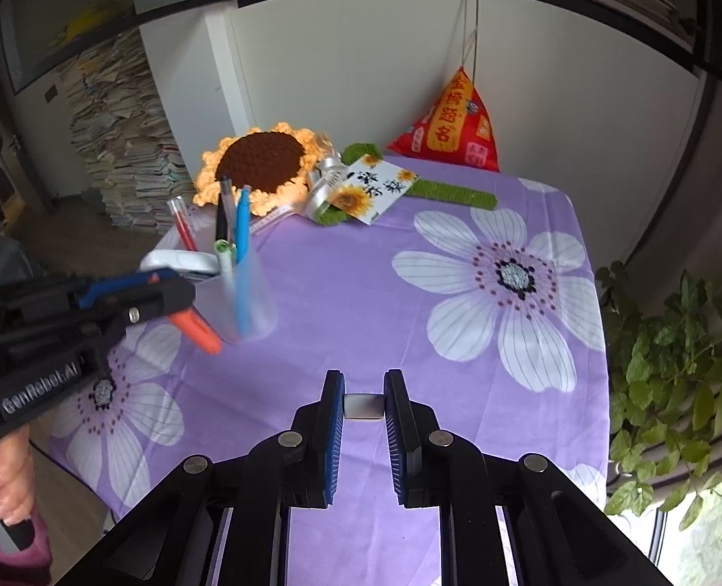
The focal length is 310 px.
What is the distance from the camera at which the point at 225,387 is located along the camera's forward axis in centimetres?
25.6

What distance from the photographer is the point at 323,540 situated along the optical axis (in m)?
0.175

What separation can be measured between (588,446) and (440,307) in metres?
0.197

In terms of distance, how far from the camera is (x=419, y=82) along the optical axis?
52.0cm

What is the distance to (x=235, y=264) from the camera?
8.53 inches

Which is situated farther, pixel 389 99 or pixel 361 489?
pixel 389 99

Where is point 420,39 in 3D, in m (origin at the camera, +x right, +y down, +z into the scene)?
(0.112, -0.486, 0.443)

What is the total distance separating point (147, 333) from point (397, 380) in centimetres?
31.7

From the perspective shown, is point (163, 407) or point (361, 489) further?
point (163, 407)

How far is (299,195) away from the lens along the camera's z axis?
0.387 metres

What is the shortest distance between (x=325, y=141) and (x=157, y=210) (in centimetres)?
112.9

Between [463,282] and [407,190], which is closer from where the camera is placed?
[463,282]

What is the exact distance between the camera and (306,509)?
0.190 metres

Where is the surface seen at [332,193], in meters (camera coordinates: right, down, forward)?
(-0.034, -0.116, 0.352)

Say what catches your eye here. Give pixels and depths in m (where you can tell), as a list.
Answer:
- sunflower card (370, 190): 0.371 m
- crochet sunflower (263, 160): 0.368 m
- small grey-white eraser (362, 405): 0.116 m
- red pyramid bag (452, 129): 0.457 m
- leafy plant (679, 383)
- orange pen (201, 333): 0.161 m

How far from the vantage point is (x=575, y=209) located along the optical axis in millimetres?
619

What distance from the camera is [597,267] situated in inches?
28.33

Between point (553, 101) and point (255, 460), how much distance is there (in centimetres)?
70.6
